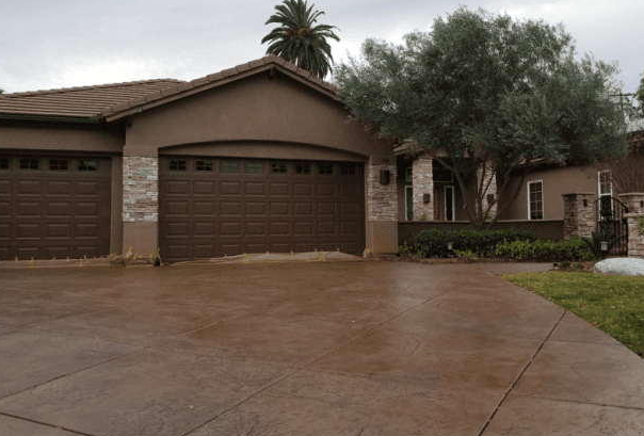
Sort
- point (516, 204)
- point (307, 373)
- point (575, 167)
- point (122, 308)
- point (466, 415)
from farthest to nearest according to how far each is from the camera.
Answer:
point (516, 204) → point (575, 167) → point (122, 308) → point (307, 373) → point (466, 415)

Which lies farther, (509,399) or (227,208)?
(227,208)

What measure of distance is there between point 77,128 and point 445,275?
9344 millimetres

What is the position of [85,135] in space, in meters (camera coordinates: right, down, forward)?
(-5.67, -1.99, 12.49)

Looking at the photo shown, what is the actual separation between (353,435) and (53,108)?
12278mm

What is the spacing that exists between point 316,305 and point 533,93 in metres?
8.20

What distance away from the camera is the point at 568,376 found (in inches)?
140

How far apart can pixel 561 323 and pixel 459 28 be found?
870cm

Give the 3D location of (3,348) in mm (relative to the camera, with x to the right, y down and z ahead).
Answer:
(-2701, 1101, 4524)

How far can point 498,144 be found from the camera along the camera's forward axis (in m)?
11.9

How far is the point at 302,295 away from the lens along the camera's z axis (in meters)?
6.98

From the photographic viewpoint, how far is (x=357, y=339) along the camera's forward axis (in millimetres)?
4687

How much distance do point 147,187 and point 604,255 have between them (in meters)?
10.8

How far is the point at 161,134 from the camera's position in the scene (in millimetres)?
12445

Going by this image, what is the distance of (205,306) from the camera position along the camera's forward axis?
6.38 m

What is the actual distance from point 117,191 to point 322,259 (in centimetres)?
534

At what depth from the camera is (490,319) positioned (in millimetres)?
5379

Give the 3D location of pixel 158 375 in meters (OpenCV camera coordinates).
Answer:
(-1.17, 1.13, 3.78)

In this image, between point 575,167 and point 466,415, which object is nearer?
point 466,415

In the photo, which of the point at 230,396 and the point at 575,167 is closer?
the point at 230,396

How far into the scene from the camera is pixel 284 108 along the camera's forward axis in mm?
13148

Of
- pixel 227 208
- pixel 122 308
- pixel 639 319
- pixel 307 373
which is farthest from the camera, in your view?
pixel 227 208

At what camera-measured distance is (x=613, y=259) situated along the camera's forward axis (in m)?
8.92
